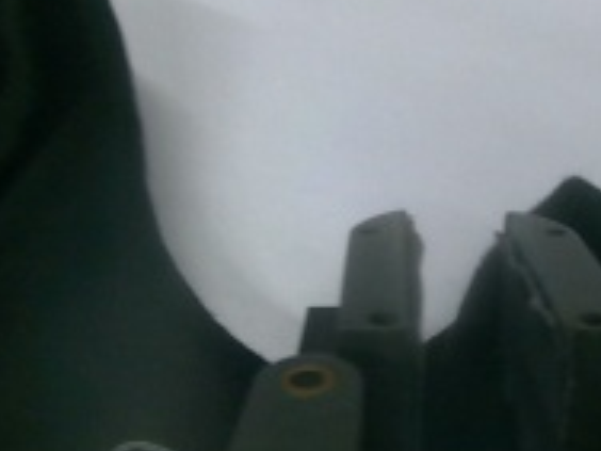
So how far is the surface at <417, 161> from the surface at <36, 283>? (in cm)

7.2

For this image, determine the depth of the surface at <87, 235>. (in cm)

12.5

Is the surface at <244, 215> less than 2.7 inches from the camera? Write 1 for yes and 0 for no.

0

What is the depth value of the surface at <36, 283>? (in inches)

4.8

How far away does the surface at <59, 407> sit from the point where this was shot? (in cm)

10.4

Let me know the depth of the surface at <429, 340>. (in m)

0.096

